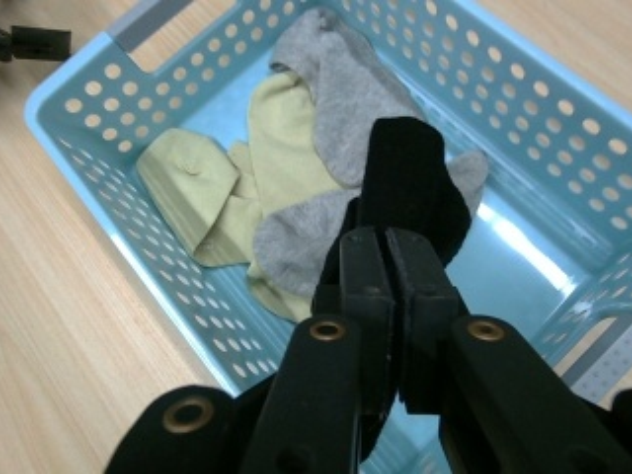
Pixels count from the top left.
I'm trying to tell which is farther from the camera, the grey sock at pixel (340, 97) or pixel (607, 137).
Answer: The grey sock at pixel (340, 97).
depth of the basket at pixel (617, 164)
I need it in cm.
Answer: 19.9 cm.
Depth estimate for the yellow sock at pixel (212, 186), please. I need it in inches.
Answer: 11.3 in.
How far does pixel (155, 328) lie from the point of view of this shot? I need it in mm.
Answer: 285 mm.
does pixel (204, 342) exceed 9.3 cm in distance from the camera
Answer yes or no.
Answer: Yes.
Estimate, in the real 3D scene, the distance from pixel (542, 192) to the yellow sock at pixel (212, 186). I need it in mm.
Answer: 210 mm.
